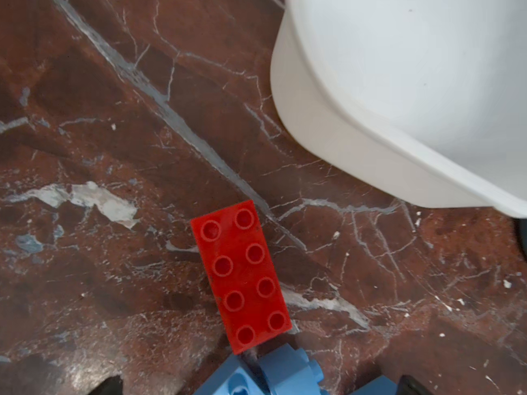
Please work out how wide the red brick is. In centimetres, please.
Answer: 3.2 cm
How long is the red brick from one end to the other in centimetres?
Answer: 6.3 cm
